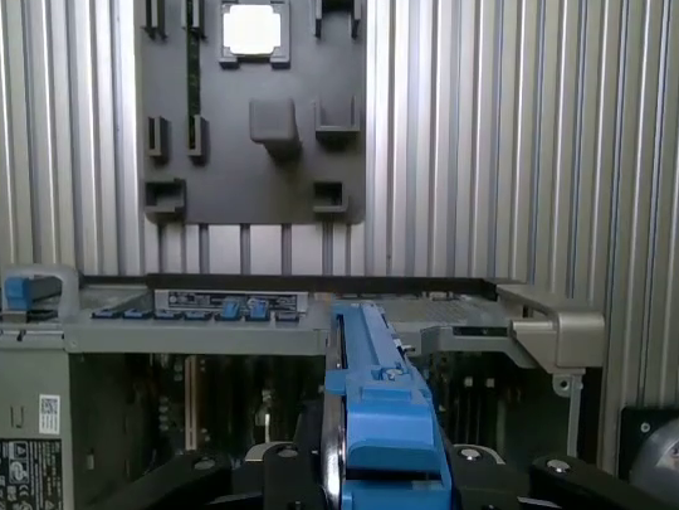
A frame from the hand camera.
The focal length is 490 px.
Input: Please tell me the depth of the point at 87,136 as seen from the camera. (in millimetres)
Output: 454
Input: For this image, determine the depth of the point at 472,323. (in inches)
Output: 13.4
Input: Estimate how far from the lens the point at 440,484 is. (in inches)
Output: 3.6
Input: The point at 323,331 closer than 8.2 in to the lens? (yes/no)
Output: no
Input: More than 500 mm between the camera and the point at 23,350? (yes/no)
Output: no
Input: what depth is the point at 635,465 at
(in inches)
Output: 19.6
